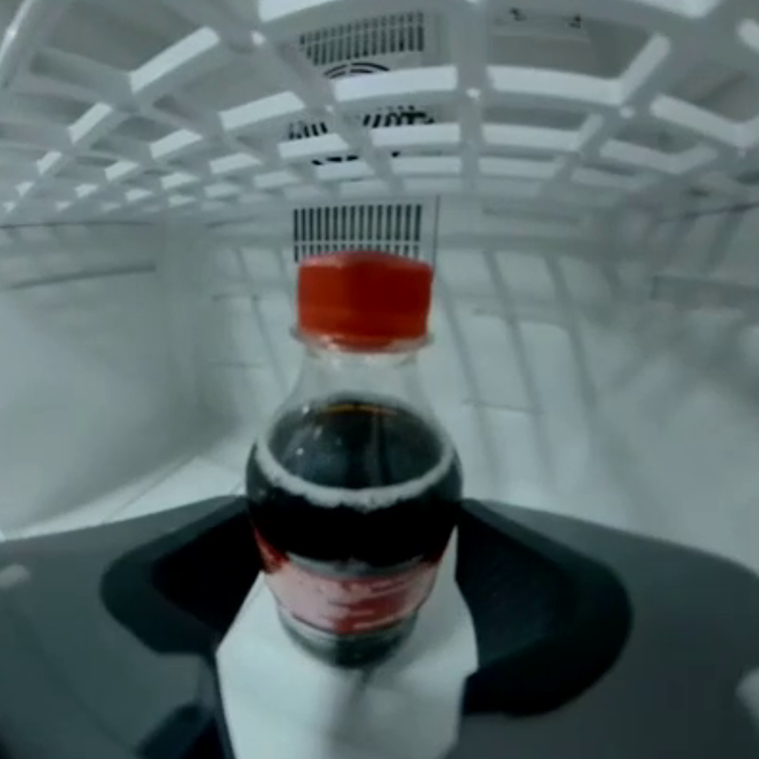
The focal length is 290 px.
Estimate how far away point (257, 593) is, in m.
0.132
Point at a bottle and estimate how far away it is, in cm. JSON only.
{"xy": [353, 491], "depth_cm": 5.7}
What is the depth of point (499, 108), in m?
0.117
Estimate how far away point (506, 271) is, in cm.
14.8
